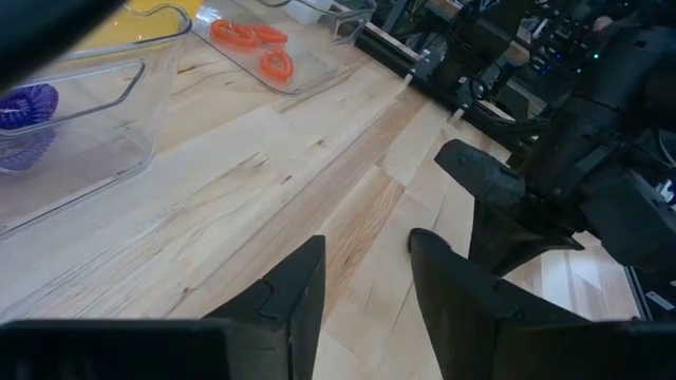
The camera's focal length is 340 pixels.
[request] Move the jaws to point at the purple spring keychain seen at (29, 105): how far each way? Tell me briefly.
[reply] 21.1 centimeters to the left and 3.5 centimeters up, then it's aligned.
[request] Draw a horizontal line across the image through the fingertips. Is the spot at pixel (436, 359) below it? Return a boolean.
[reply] True.
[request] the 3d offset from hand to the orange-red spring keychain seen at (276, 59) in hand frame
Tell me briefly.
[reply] 9.5 centimeters to the left, 6.8 centimeters up and 38.2 centimeters forward, relative to the hand.
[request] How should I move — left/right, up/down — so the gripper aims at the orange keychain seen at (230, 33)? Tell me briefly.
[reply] Jog 15.4 centimeters to the left and 10.1 centimeters up.
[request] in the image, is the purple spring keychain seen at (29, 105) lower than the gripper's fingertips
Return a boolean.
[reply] False.
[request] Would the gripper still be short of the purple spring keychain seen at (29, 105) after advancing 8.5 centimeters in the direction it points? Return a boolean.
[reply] true
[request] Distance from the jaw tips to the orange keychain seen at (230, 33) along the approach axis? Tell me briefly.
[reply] Around 39.1 centimeters to go.
